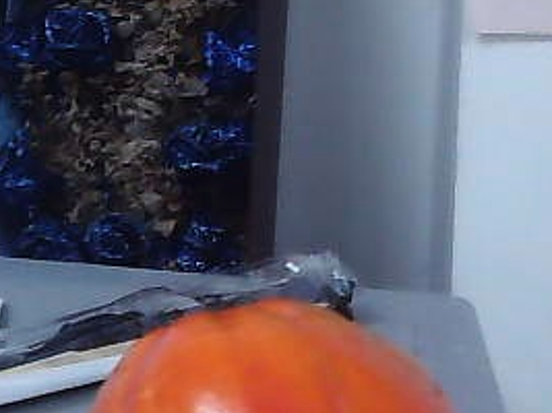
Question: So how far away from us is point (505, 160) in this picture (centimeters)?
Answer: about 53.9 cm

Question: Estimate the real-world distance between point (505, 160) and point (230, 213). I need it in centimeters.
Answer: about 17.5 cm

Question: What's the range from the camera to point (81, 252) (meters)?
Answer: about 0.606 m

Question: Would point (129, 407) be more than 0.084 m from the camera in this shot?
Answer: yes

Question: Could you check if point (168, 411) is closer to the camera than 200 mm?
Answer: yes

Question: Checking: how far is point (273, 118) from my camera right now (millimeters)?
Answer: about 625 mm

